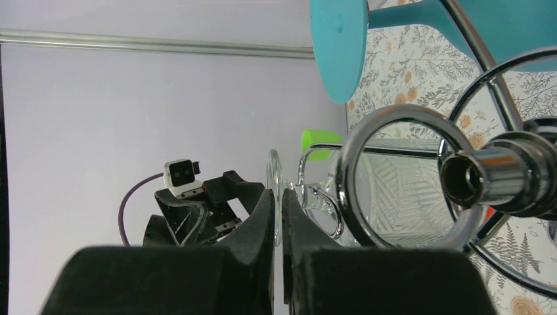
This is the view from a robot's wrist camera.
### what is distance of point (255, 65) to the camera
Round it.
approx. 89 cm

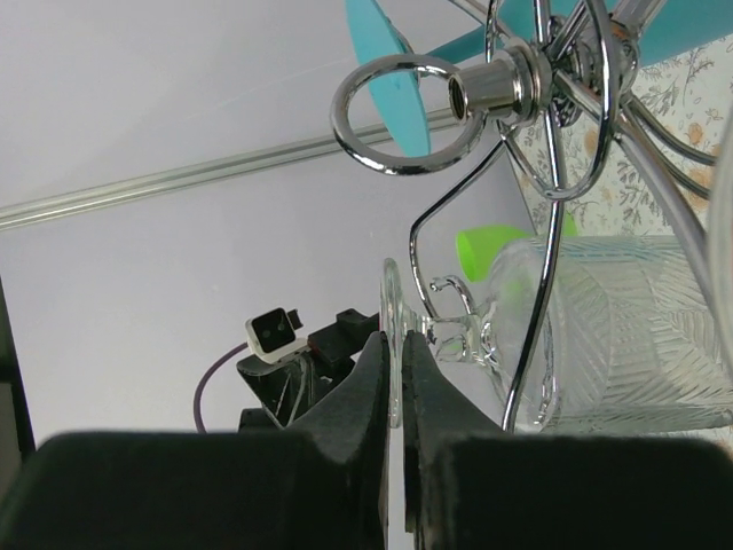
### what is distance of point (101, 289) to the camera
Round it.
approx. 92 cm

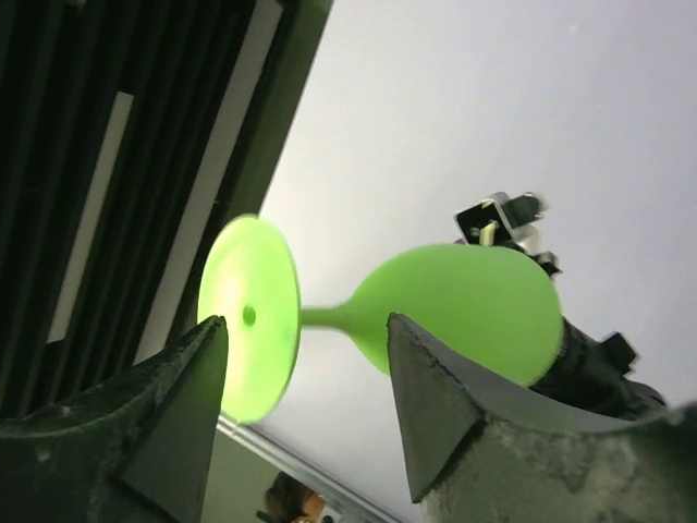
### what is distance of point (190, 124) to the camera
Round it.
approx. 225 cm

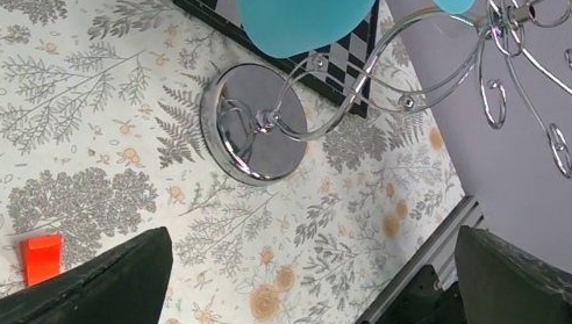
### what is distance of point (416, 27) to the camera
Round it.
approx. 86 cm

